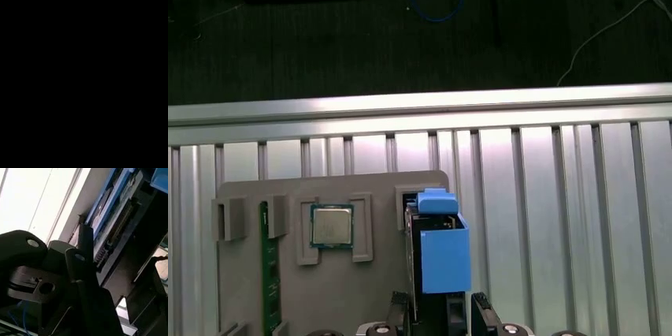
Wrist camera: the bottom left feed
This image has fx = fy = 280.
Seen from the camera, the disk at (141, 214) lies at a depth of one hundred eighteen millimetres.
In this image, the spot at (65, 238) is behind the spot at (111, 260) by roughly one hundred fifty-three millimetres.
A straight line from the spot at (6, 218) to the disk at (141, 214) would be two hundred three millimetres long.
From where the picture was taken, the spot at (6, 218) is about two hundred ninety-one millimetres away.
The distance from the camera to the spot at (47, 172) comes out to two hundred sixty-five millimetres.
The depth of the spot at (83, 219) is two hundred seventy-three millimetres.
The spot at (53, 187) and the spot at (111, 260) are one hundred sixty millimetres apart.
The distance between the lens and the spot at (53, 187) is two hundred seventy-one millimetres.
